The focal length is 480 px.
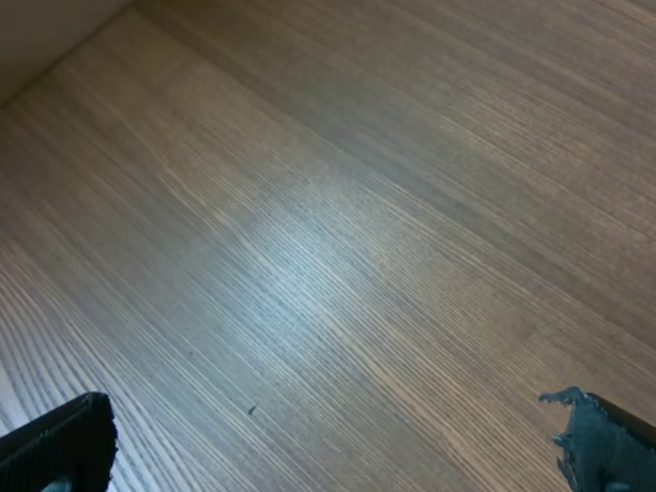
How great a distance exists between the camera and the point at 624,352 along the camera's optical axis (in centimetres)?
29.6

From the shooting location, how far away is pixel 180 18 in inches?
17.84

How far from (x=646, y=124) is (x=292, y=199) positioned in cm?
27.6

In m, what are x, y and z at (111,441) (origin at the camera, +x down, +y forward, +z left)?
(0.039, 0.096, 0.044)

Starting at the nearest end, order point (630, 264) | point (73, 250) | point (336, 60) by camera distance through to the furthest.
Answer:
point (630, 264) < point (73, 250) < point (336, 60)

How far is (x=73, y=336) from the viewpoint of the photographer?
35.2 cm

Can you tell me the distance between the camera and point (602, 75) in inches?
14.59

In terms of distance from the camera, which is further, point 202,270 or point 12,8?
point 12,8

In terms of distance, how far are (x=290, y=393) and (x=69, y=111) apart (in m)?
0.321

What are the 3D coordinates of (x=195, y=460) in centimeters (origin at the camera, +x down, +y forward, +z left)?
(14.0, 30.9, 8.6)

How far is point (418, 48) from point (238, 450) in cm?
34.4

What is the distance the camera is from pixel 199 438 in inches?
12.35

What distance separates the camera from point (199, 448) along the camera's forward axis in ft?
1.022

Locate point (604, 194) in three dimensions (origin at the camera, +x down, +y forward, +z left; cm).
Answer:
(-3.7, 33.5, -20.0)

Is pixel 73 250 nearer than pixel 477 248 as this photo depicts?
No

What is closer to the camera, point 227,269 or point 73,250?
point 227,269

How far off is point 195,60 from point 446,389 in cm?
35.1

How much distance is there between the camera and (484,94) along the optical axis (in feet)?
1.243

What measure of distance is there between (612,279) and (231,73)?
0.345 m

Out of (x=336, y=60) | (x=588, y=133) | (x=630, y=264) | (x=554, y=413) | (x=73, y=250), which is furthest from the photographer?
(x=336, y=60)

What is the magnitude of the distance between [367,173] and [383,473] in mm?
212

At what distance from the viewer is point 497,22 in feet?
1.320

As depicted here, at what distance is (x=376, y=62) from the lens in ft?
1.326
